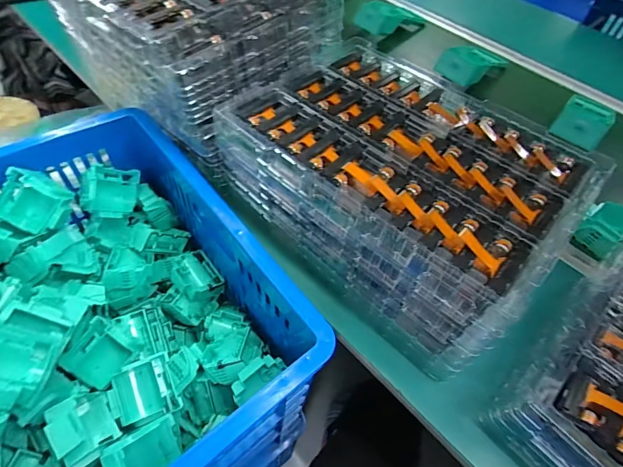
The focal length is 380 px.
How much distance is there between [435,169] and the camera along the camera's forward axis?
41.2 centimetres

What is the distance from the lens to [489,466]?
0.376m

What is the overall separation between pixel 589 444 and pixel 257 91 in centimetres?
49.6

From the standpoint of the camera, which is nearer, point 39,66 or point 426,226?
point 426,226

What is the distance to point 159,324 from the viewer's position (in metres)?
0.575

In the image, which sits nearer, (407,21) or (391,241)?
(391,241)

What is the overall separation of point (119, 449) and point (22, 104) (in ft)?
4.008

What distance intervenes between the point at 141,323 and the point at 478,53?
0.894 meters

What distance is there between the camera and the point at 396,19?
917mm

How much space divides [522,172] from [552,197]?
3.9cm

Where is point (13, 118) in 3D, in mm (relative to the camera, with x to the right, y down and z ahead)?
(-891, -345, 1134)

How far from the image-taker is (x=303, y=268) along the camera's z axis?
0.499m

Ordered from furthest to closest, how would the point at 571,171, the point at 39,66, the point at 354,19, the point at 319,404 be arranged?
the point at 39,66 → the point at 319,404 → the point at 354,19 → the point at 571,171

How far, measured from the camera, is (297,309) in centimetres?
40.0

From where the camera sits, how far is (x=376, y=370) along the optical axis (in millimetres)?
428

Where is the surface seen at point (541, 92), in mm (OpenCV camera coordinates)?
(576, -353, 943)

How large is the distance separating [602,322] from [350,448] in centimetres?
39.8

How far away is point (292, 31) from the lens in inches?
19.80

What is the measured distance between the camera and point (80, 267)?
1.825ft

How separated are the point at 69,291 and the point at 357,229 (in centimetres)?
42.7

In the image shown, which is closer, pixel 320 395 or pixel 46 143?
pixel 46 143

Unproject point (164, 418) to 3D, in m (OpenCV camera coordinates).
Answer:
(-0.171, 0.215, 0.440)

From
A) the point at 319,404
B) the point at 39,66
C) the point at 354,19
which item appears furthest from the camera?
the point at 39,66
